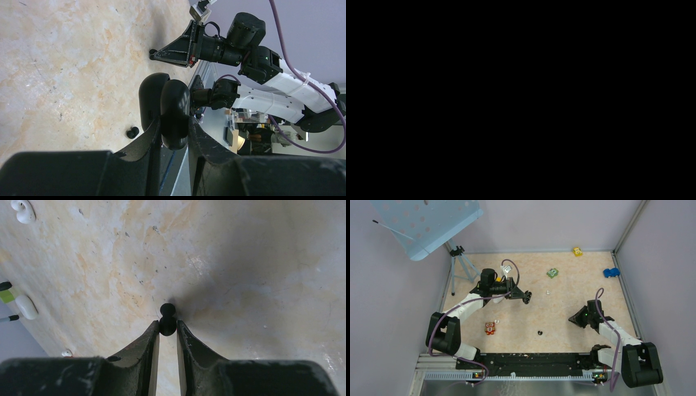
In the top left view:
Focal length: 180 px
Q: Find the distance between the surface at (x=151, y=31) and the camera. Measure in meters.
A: 0.434
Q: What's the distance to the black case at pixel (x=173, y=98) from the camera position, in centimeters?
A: 12.8
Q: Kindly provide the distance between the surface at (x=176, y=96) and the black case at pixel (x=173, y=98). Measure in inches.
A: 0.1
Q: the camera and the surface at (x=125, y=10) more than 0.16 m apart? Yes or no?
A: Yes
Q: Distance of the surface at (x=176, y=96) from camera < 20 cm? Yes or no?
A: Yes
